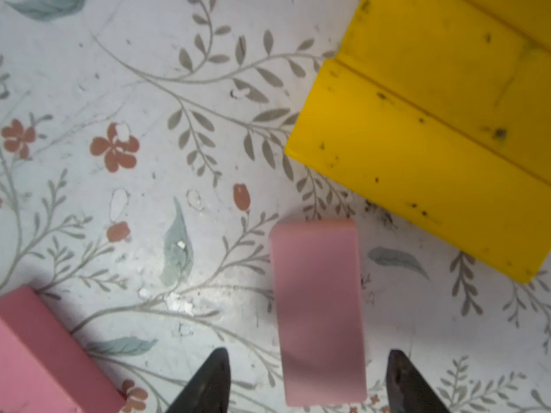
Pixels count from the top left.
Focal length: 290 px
(1) For this image, determine the depth of the small pink block near (12,349).
Solution: 10 cm
(2) is the gripper right of the small pink block near (12,349)
(yes/no)
Solution: yes
